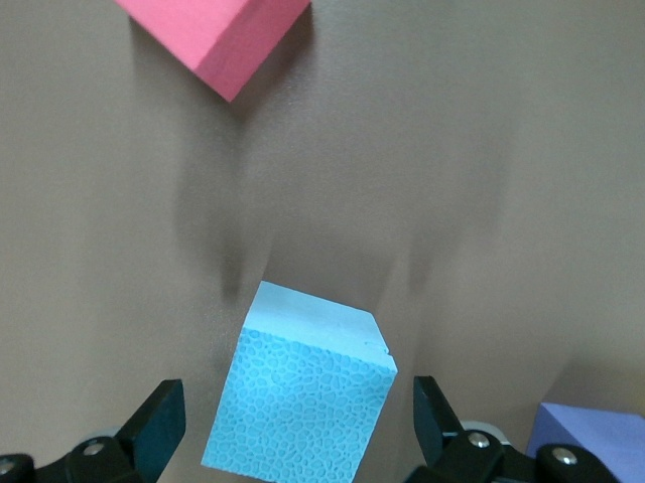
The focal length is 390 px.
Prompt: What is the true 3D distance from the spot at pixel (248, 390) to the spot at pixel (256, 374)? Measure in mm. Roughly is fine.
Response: about 7 millimeters

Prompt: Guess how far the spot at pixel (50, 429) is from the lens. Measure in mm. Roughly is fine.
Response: about 209 millimeters

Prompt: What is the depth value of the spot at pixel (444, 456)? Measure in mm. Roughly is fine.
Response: about 97 millimeters

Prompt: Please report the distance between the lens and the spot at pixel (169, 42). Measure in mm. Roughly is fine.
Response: about 124 millimeters

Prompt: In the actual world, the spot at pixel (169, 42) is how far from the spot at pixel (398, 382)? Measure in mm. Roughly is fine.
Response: about 187 millimeters

